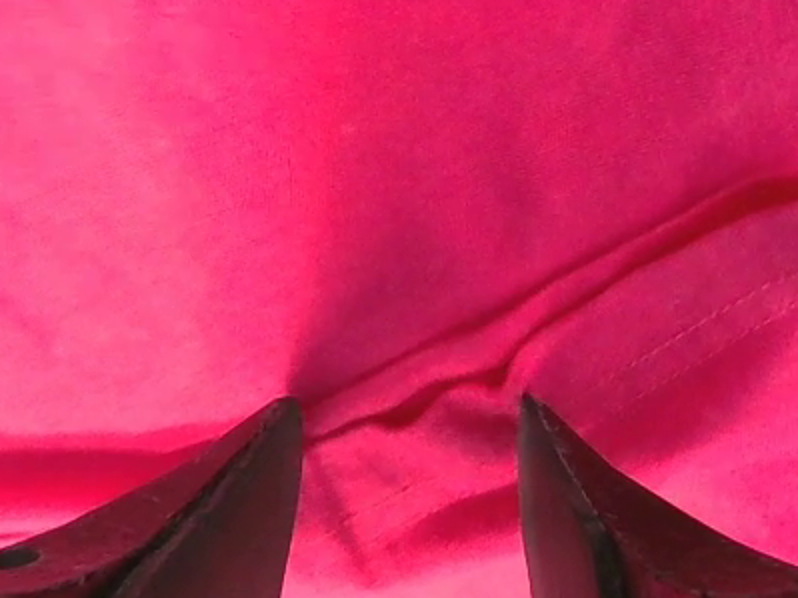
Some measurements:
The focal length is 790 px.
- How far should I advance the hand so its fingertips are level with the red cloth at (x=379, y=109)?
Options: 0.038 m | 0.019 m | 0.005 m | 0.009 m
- 0.019 m
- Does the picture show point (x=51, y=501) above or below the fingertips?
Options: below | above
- below
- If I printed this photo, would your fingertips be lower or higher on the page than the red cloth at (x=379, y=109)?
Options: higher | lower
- lower
